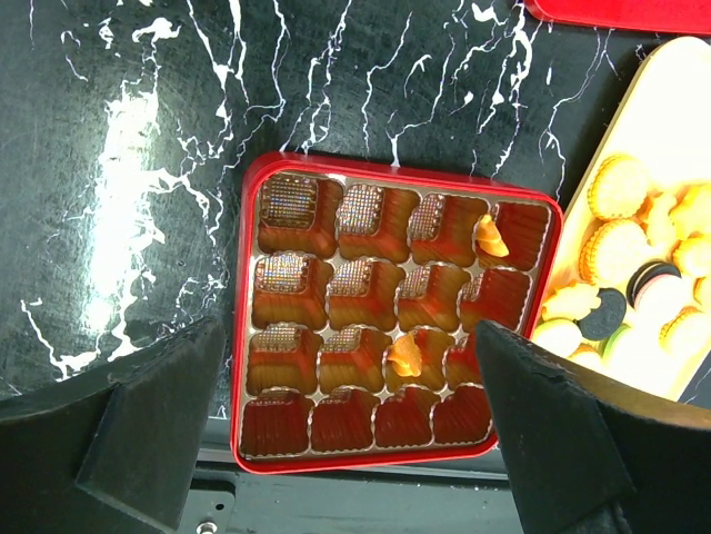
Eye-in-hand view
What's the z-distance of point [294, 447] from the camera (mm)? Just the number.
272

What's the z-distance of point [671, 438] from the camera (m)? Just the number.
0.060

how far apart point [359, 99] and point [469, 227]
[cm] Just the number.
10.1

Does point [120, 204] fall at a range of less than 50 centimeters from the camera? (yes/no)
yes

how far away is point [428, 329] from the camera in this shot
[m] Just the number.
0.295

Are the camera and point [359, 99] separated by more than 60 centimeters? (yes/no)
no

